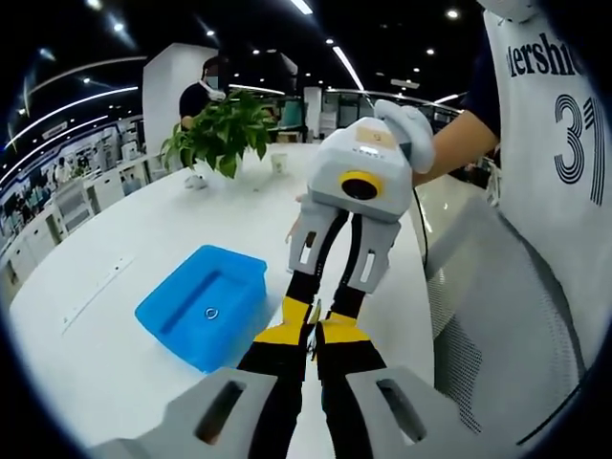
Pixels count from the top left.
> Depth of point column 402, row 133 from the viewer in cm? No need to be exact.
11cm.
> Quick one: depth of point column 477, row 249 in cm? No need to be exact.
23cm.
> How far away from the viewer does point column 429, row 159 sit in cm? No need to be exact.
11cm.
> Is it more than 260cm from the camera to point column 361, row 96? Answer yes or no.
Yes.
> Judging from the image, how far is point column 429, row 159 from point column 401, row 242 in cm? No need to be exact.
32cm.
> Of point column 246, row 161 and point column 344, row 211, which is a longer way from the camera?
Point column 246, row 161.
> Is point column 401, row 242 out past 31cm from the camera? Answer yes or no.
Yes.
